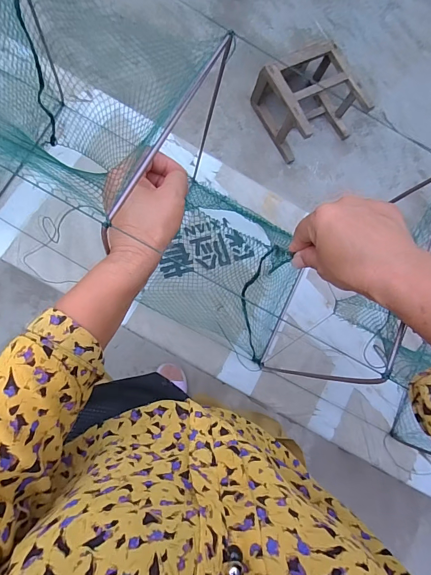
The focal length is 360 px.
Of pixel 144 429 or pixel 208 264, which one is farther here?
pixel 208 264

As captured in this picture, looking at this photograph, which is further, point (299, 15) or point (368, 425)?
point (299, 15)

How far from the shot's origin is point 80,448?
31.5 centimetres

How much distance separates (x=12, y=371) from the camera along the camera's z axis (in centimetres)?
22.3

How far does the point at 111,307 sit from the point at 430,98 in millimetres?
1780

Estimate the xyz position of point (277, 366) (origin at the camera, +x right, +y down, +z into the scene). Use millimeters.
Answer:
(91, 115, 521)

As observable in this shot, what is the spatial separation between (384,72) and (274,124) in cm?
52.6

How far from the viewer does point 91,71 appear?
1.267m

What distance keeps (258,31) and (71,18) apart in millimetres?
694

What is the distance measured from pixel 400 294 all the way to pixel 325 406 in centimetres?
33.2

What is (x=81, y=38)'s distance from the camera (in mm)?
1273

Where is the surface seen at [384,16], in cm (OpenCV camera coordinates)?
(70.5, -112.9, 149.3)

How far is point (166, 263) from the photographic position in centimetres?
53.1

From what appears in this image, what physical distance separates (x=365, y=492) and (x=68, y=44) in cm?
191.8

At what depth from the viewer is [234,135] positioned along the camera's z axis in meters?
1.322

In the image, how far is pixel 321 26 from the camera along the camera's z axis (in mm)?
1436

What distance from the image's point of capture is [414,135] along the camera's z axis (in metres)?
1.433

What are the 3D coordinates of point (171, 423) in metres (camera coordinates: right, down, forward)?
(-0.039, 0.120, 0.317)

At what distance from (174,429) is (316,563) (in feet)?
0.489

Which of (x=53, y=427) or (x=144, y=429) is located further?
(x=144, y=429)

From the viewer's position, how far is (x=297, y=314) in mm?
543

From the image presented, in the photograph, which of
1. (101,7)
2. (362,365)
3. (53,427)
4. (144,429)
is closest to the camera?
(53,427)

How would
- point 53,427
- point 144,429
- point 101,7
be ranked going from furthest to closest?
point 101,7
point 144,429
point 53,427
